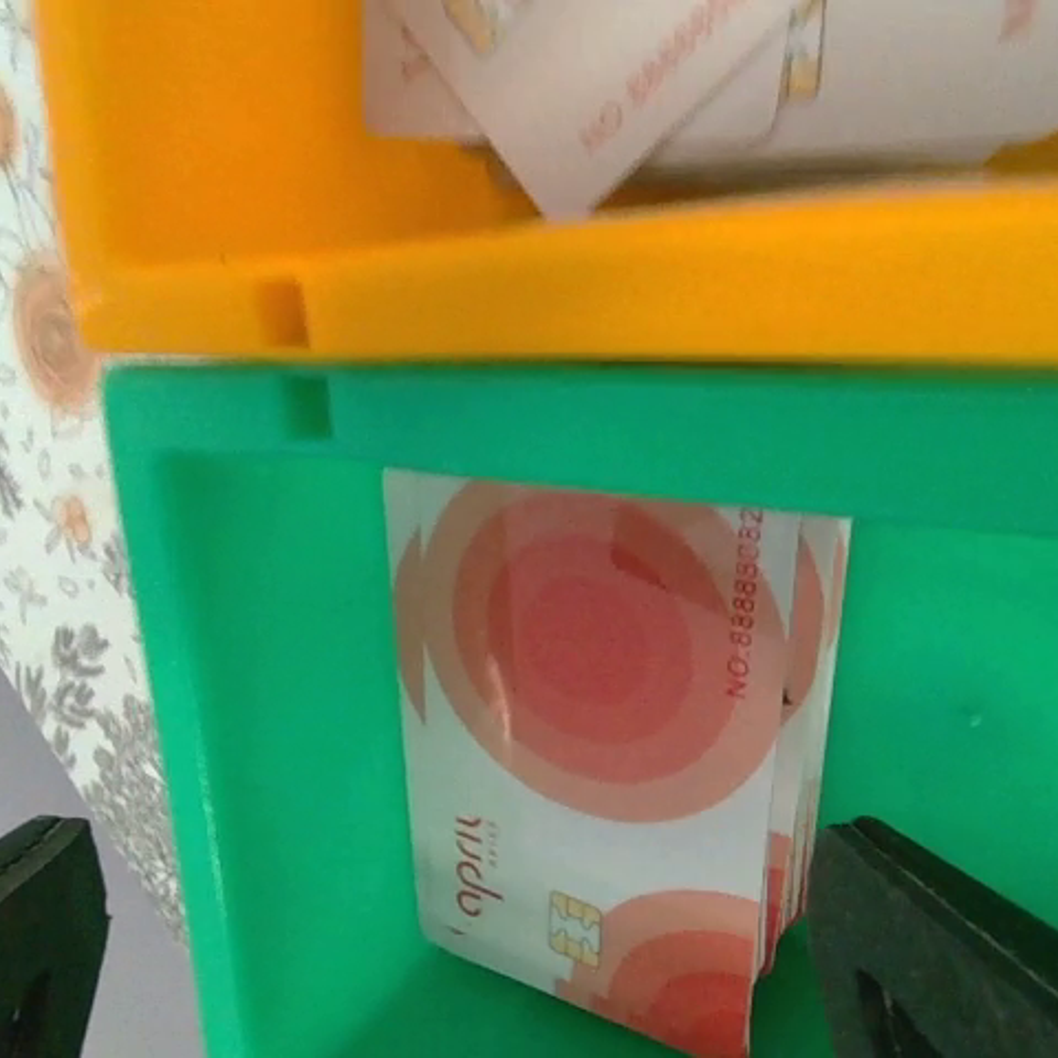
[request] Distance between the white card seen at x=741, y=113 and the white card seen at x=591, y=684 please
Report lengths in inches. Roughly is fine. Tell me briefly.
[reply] Just about 3 in.
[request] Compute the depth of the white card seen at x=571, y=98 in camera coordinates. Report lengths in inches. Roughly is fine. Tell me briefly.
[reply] Close to 4 in.
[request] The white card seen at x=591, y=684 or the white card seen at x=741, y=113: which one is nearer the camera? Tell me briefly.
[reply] The white card seen at x=741, y=113, it seems.
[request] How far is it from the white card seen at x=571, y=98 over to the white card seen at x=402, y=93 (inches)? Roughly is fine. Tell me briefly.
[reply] Just about 1 in.
